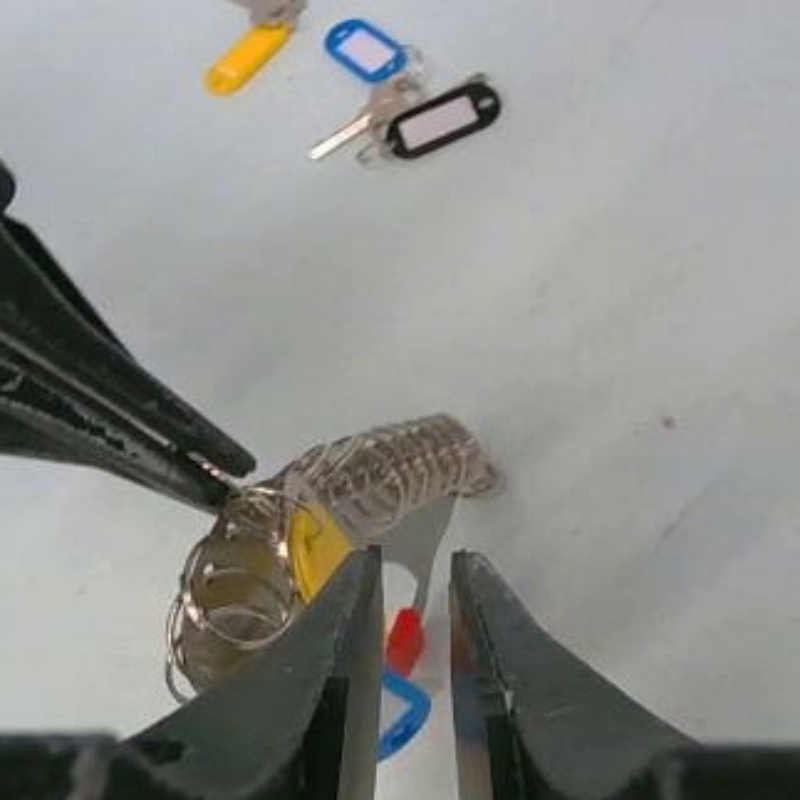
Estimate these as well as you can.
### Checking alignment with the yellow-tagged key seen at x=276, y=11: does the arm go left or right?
left

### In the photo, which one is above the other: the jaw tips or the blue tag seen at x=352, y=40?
the blue tag seen at x=352, y=40

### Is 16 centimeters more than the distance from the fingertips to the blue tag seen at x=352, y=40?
no

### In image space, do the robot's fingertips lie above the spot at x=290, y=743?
yes

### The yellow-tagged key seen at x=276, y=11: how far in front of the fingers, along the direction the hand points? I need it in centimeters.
about 36.5 centimeters

